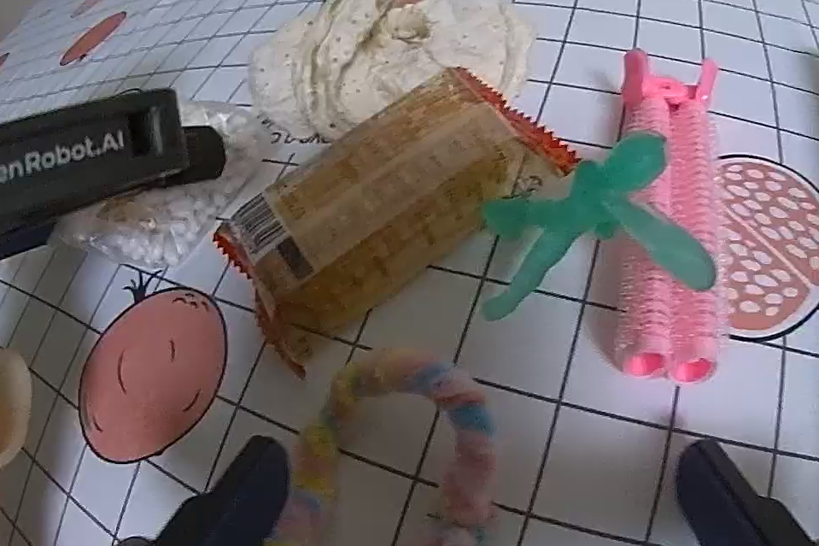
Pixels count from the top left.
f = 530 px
Query: If this photo were printed on thin paper, held up to a light and viewed from the back, on which side would the pink hair roller at (670, 330) be: right or left?
Result: Left
Query: If you slide a card upward over the picture from the bottom, which of the wafer packet at (394, 195) or the pink hair roller at (670, 330) disappears later?
Result: The wafer packet
Query: From the camera's view, is it untrue that the pink hair roller at (670, 330) is not to the right of the wafer packet at (394, 195)?
Result: Yes
